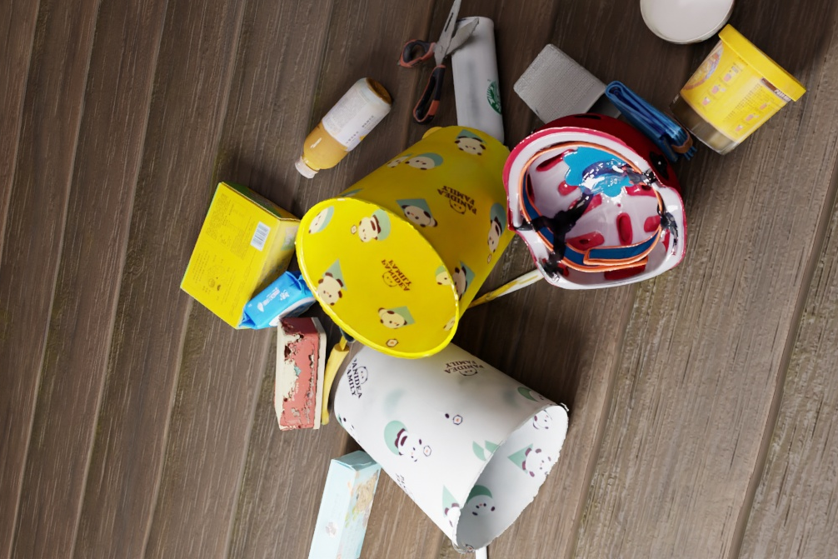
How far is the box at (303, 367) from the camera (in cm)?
120.9
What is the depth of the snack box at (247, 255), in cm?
131.4
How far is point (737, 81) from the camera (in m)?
0.85
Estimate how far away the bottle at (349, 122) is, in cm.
121.5
